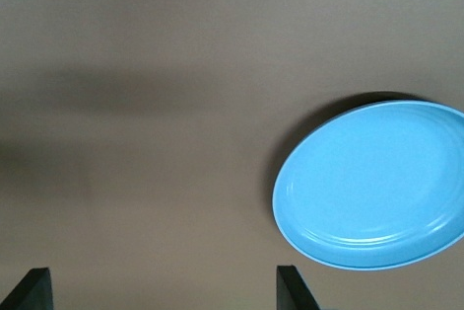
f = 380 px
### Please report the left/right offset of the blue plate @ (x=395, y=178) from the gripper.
20.8 cm to the right

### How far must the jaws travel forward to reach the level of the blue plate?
19.6 cm

